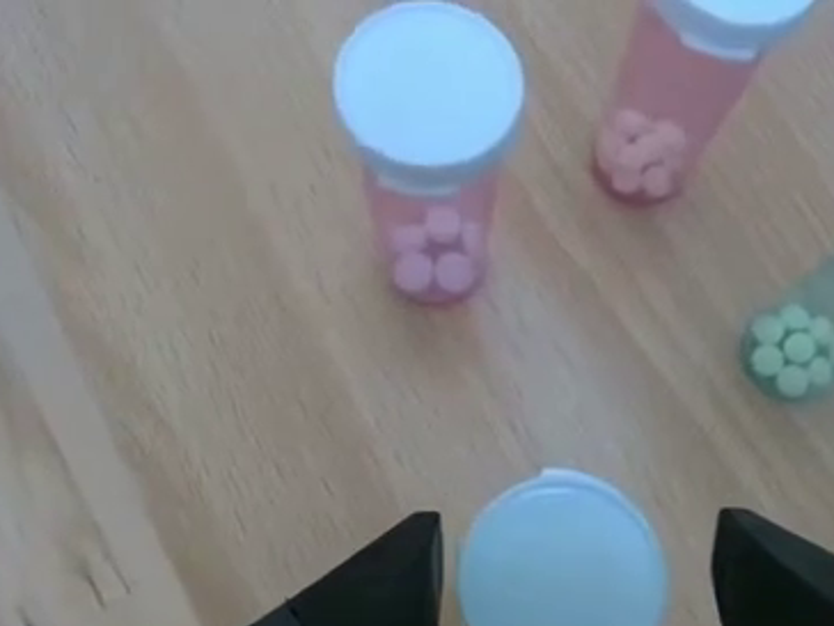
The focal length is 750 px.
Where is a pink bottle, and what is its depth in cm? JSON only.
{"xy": [702, 42], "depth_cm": 11.4}
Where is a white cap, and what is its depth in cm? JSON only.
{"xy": [564, 549], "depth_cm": 9.3}
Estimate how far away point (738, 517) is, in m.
0.10
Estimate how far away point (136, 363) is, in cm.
15.3
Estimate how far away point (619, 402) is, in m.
0.16
